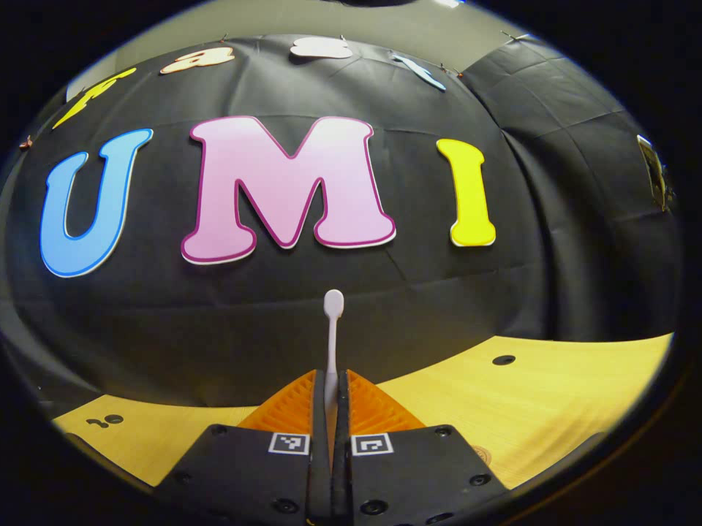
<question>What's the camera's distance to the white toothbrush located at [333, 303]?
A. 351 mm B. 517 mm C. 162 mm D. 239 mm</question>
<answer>C. 162 mm</answer>
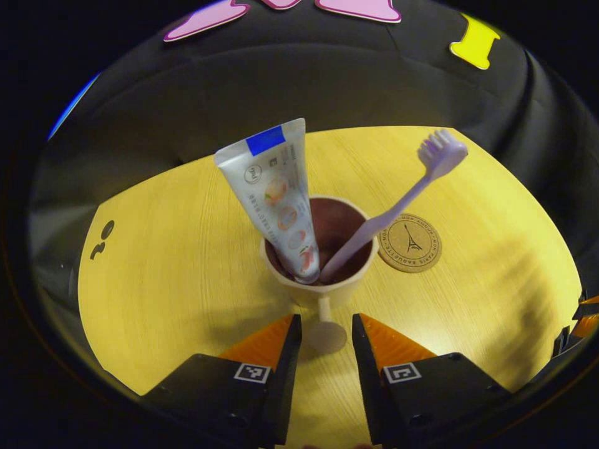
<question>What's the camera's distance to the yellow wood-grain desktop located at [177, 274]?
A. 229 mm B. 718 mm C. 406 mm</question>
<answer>A. 229 mm</answer>
